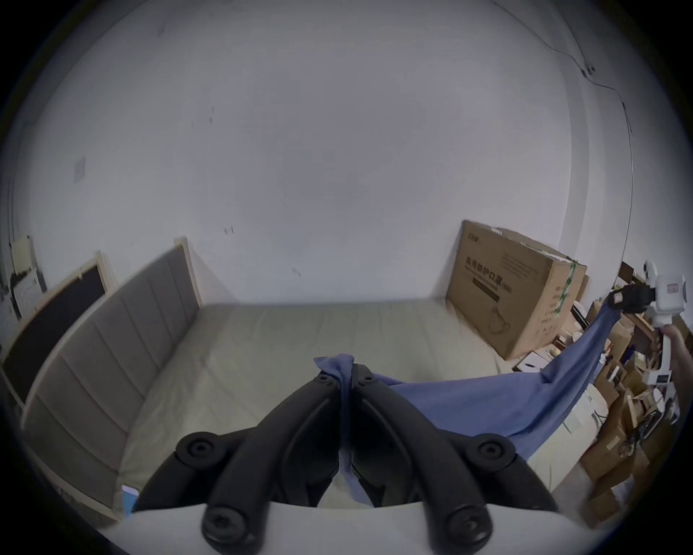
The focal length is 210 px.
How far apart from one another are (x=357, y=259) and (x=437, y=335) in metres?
0.56

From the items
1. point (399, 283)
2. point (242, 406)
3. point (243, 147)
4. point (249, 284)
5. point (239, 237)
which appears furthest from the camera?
point (399, 283)

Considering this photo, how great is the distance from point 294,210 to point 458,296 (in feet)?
3.33

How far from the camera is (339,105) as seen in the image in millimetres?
709

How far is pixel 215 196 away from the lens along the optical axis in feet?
2.60

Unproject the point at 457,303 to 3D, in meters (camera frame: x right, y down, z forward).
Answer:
(0.658, 0.151, 1.103)

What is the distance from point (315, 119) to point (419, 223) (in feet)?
2.40

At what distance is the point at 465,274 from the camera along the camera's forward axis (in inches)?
40.77

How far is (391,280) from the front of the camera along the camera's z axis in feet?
3.75

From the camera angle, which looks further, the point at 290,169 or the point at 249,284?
the point at 249,284

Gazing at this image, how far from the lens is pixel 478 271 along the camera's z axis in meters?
0.94

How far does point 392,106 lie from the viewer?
73.5cm

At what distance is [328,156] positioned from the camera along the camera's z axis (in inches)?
32.12

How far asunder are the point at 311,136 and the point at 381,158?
1.115ft

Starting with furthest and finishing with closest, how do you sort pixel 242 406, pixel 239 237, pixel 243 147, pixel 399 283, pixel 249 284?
1. pixel 399 283
2. pixel 249 284
3. pixel 239 237
4. pixel 243 147
5. pixel 242 406

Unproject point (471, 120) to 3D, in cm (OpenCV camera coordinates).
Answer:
(69.8, -88.8, 78.2)

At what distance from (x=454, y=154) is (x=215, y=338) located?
1.49 m

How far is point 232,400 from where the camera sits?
52.3cm

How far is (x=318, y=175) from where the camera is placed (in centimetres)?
84.7

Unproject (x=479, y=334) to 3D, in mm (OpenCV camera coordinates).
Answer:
(689, 289, 895)

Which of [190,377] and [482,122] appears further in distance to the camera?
[482,122]

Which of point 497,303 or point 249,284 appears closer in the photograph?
point 497,303

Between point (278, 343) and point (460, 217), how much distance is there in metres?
1.16
